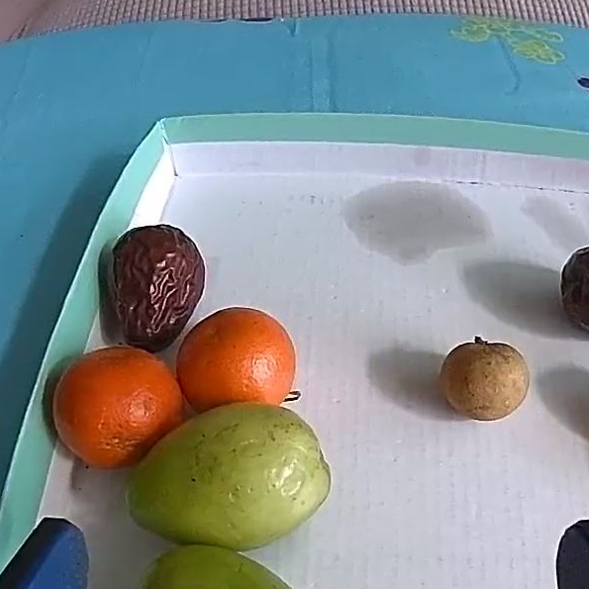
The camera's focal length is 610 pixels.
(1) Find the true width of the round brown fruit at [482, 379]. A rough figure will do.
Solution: About 3 cm across.
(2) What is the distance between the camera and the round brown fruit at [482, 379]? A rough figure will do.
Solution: It's 18 cm away.
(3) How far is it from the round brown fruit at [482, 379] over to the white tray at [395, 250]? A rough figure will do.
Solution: Roughly 8 cm in a straight line.
